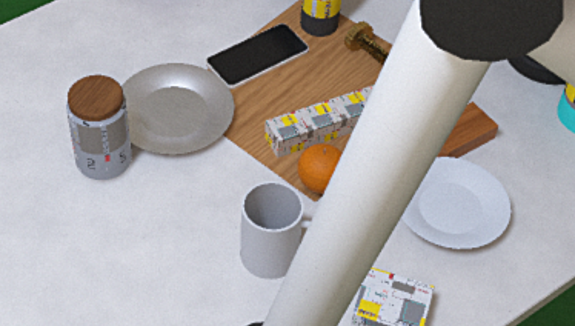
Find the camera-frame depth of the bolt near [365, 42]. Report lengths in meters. about 1.53m
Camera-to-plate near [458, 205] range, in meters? about 1.39m
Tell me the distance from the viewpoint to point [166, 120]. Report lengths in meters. about 1.45m
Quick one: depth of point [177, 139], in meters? about 1.43m
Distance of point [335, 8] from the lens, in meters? about 1.54m
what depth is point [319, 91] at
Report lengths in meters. about 1.51m
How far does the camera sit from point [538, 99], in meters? about 1.52m
